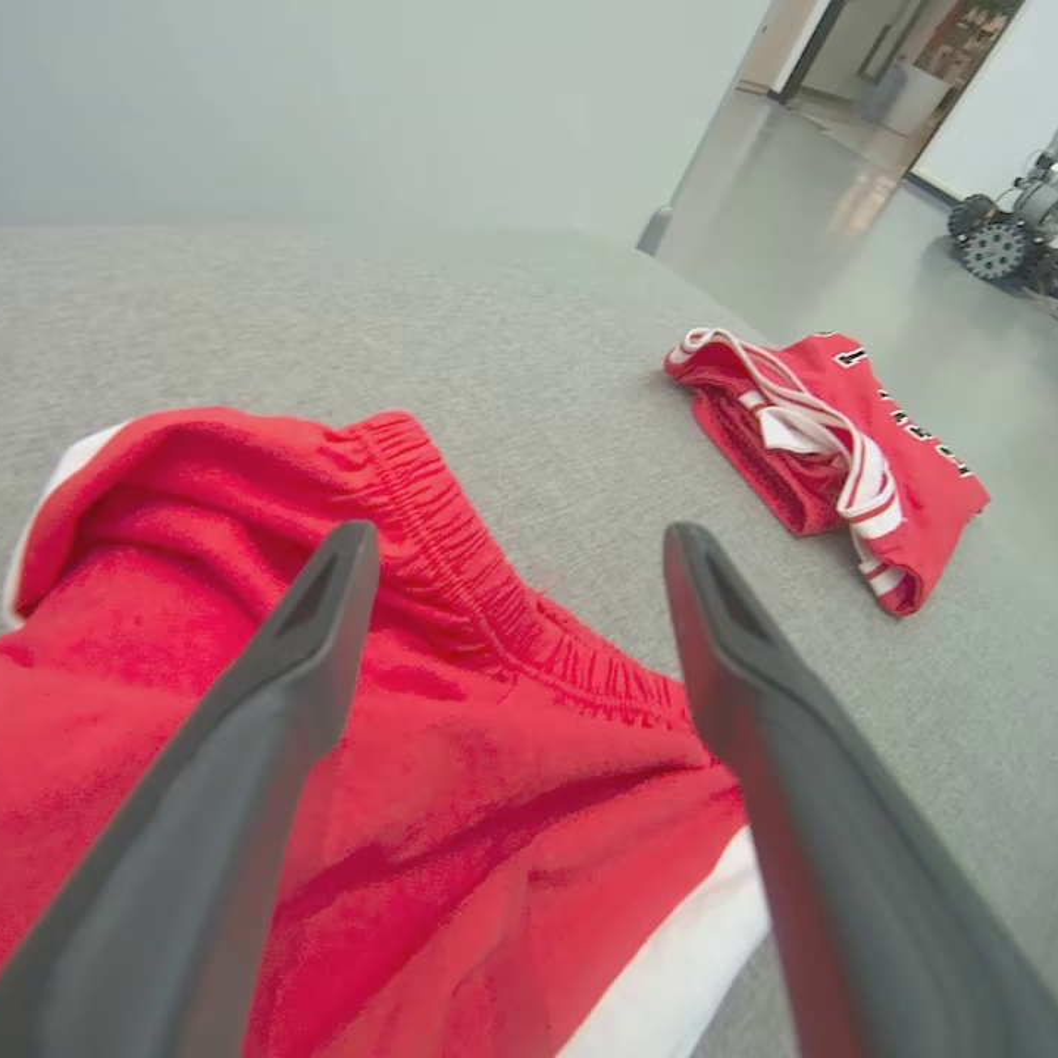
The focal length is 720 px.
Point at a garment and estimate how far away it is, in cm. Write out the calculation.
Pixel: (832, 453)
Edge pixels: (736, 338), (941, 569)
Size in the image = sqrt((941 - 736)^2 + (569 - 338)^2) = 309 px
Actual size: about 15.4 cm
Depth = focal length * actual size / size in the image = 720 * 15.4 / 309 = 35.9 cm
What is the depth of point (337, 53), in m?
0.647
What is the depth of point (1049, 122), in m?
2.871
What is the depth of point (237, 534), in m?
0.160
